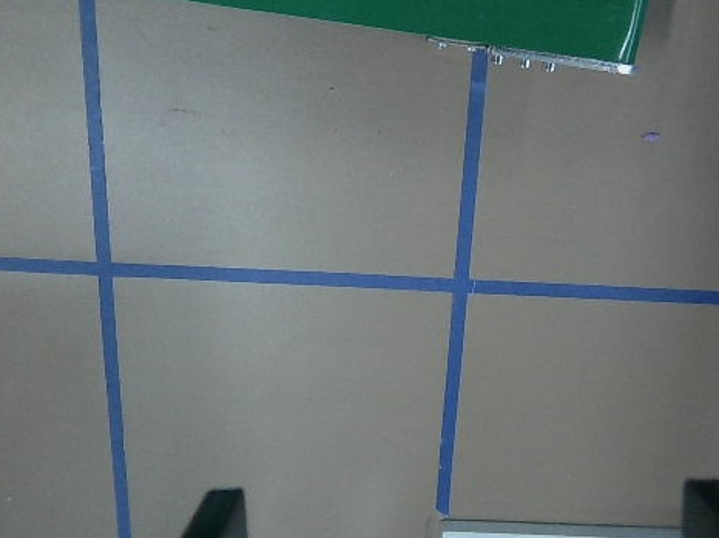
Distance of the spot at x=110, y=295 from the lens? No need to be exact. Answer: approx. 51 centimeters
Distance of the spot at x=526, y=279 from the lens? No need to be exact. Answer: approx. 48 centimeters
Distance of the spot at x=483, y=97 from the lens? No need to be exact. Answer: approx. 44 centimeters
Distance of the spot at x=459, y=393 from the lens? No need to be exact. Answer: approx. 51 centimeters
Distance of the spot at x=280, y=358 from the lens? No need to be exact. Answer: approx. 52 centimeters
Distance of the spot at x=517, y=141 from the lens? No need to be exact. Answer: approx. 45 centimeters
